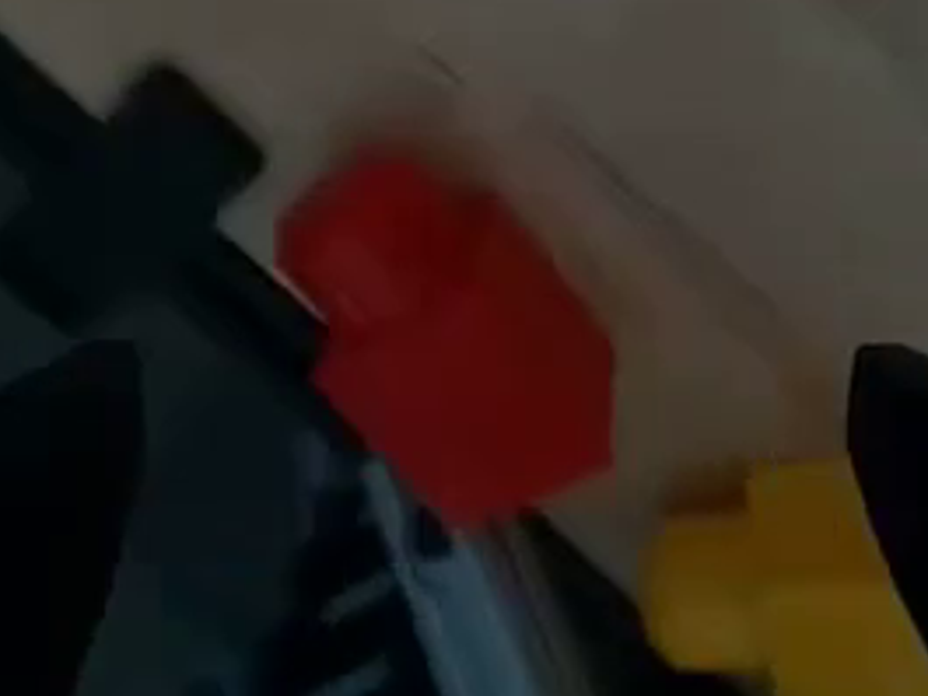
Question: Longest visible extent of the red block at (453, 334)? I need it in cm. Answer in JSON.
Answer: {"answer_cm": 6.3}

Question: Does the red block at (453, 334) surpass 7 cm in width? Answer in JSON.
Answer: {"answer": false}

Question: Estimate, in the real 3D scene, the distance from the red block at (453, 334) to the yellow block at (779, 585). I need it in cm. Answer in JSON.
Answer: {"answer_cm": 7.4}

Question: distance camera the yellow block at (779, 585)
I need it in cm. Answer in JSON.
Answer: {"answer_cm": 18.9}

